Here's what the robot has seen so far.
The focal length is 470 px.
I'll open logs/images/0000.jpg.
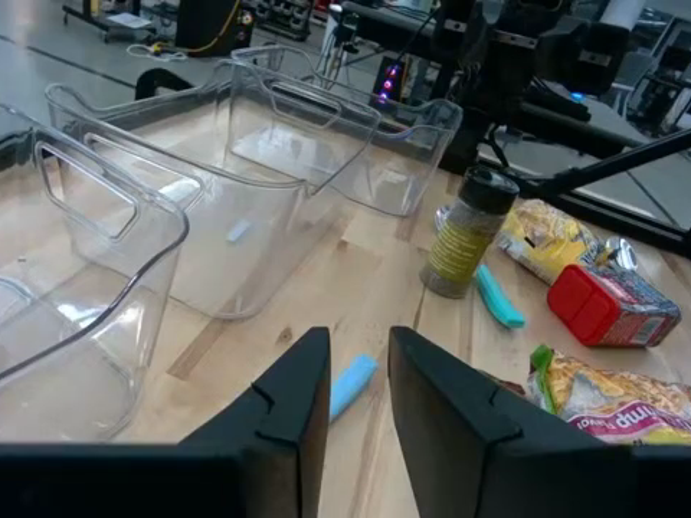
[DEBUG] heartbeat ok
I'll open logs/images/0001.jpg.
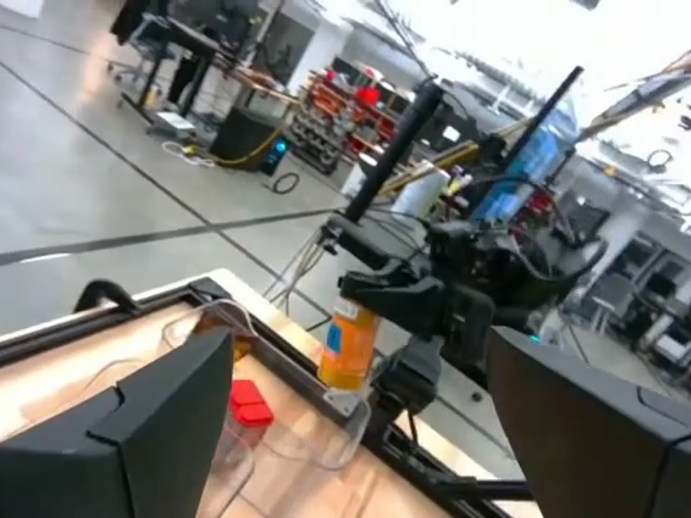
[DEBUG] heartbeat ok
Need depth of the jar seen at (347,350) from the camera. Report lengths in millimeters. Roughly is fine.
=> 461
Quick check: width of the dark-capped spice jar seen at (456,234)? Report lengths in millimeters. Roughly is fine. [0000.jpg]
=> 40
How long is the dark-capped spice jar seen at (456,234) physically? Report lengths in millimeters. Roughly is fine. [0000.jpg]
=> 110
